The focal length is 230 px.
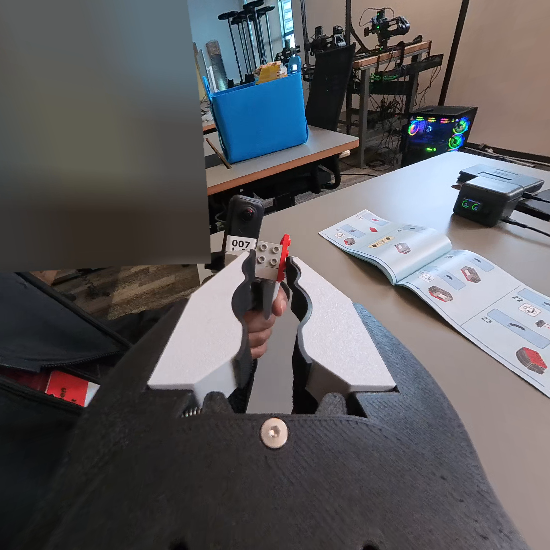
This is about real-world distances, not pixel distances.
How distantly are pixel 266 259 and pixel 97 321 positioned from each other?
0.828 ft

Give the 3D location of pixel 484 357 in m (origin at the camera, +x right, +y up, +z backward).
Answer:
(0.230, -0.090, -0.253)

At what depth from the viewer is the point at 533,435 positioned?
201mm

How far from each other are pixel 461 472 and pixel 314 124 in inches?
66.13

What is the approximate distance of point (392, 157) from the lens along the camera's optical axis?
2.605 m

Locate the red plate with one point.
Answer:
(284, 254)

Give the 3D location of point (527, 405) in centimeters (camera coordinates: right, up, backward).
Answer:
(23.7, -12.3, -21.7)

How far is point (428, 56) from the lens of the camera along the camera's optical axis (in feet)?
7.304

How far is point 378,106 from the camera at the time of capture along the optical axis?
2.680m

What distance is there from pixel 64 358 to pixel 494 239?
599 mm

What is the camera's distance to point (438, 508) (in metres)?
0.041

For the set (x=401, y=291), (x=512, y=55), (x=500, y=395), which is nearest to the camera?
(x=500, y=395)

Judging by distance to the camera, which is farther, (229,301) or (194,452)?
(229,301)

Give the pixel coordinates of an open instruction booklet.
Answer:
[431,267]

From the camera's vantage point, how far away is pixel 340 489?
0.043m

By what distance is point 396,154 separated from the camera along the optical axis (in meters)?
2.608

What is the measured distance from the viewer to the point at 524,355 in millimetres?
247

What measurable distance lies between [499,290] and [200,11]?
7066 mm

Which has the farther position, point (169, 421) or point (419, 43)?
point (419, 43)
